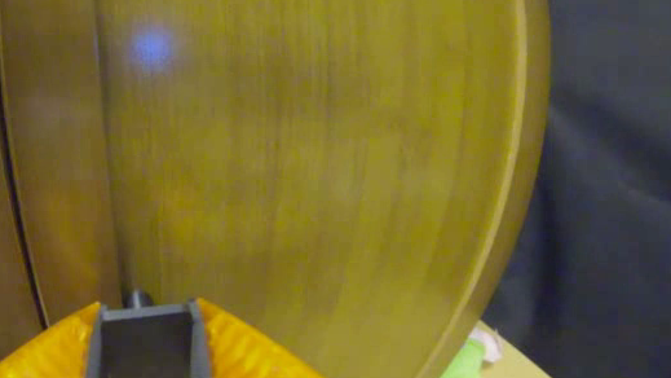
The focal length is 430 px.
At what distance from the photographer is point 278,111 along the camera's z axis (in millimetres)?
145

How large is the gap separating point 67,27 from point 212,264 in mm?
116

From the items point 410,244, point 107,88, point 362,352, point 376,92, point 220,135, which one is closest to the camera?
point 107,88

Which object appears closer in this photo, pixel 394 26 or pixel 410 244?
pixel 394 26

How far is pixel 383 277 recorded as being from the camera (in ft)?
0.714

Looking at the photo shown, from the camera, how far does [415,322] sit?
0.855 ft

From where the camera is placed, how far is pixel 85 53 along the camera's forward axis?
0.101 metres

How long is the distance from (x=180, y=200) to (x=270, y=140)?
0.135 feet

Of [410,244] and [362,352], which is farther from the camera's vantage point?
[362,352]

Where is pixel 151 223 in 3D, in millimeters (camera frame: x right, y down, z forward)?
(-66, 15, 139)

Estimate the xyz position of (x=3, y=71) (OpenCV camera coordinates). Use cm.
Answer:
(-9.8, -4.0, 9.0)

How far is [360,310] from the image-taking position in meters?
0.222

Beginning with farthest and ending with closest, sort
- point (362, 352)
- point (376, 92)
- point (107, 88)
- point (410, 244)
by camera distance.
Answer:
point (362, 352) → point (410, 244) → point (376, 92) → point (107, 88)

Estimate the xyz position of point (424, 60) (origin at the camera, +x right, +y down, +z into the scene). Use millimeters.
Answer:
(42, -58, 170)

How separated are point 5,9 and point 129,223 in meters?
0.095

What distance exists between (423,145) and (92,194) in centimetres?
14.2

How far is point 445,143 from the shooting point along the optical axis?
0.196m

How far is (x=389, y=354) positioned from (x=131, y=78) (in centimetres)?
25.1

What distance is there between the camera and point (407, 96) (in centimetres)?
17.3

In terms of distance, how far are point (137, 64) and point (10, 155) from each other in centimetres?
5.7

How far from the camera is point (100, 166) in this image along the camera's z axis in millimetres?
119

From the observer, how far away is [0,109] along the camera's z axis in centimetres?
9.6

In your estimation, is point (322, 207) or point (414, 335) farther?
point (414, 335)
